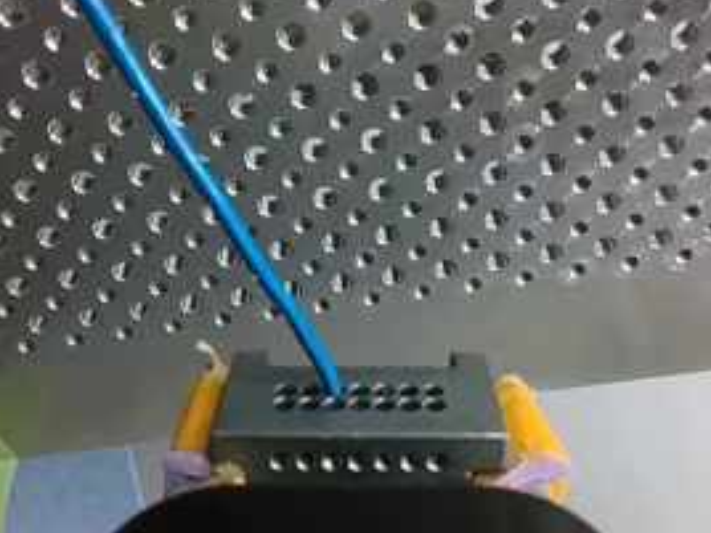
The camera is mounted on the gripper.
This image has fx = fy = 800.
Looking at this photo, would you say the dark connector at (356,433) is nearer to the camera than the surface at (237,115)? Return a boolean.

true

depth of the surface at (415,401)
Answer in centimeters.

11.6 cm

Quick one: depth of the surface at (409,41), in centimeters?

24.8 cm

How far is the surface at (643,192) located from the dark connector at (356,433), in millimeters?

211 mm

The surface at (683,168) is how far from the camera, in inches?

11.1 in

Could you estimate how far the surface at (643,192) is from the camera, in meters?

0.287 m

